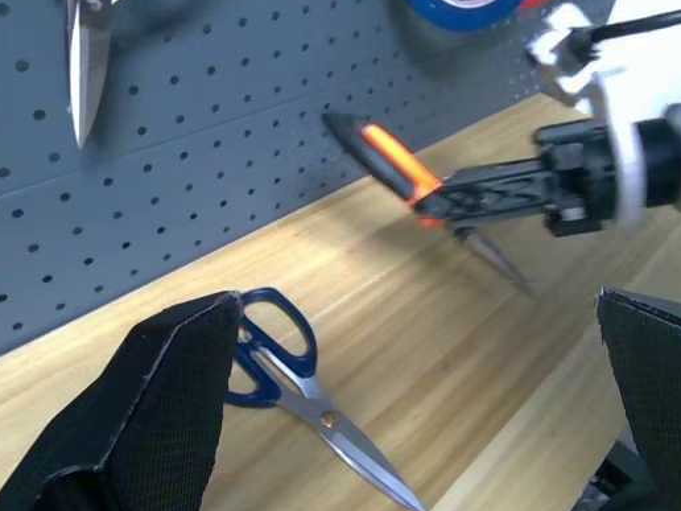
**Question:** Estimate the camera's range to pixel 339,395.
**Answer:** Approx. 12.5 in

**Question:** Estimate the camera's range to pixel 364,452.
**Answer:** Approx. 11.4 in

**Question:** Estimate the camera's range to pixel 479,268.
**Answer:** Approx. 16.1 in

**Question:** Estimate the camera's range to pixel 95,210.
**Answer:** Approx. 13.3 in

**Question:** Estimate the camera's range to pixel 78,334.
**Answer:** Approx. 13.0 in

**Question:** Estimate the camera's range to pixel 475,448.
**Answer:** Approx. 11.8 in

